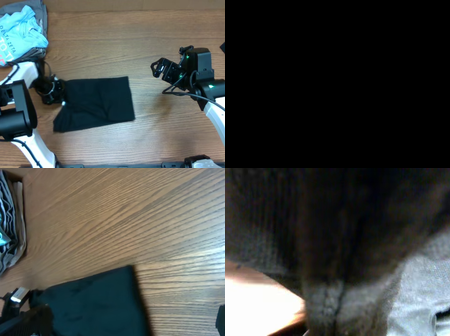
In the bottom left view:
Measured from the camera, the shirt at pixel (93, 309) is 352 mm away.
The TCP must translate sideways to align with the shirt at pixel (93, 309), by 85 mm left.
